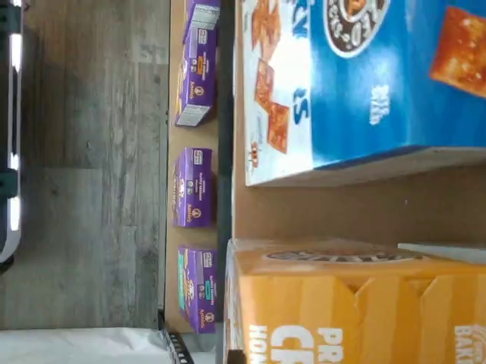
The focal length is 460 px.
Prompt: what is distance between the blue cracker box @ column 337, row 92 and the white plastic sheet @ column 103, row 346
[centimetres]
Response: 88.2

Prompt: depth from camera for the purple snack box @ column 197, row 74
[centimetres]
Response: 80.8

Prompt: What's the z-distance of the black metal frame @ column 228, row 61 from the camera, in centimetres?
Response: 38.6

